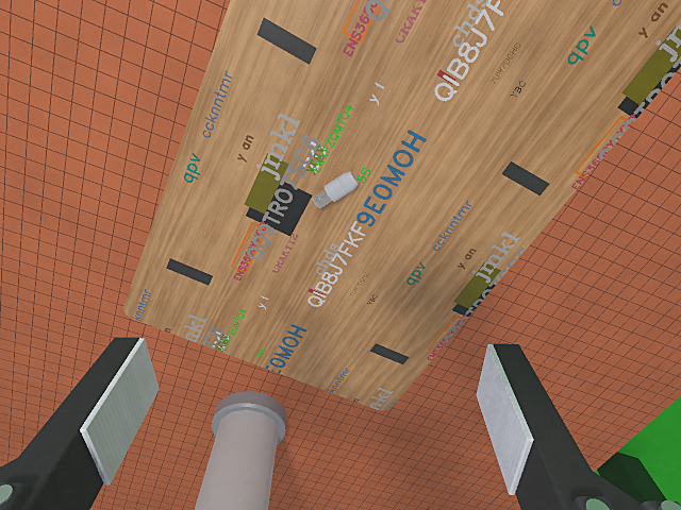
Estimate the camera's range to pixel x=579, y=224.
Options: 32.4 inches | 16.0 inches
16.0 inches
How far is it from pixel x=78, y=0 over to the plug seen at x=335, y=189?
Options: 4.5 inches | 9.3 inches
9.3 inches
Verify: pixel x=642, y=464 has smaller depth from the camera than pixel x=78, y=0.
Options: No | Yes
No
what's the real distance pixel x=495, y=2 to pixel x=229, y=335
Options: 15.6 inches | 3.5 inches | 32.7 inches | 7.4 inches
15.6 inches
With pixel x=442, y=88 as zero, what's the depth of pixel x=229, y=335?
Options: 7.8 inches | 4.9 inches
4.9 inches
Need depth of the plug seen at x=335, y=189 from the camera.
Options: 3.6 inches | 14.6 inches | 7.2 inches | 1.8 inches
14.6 inches
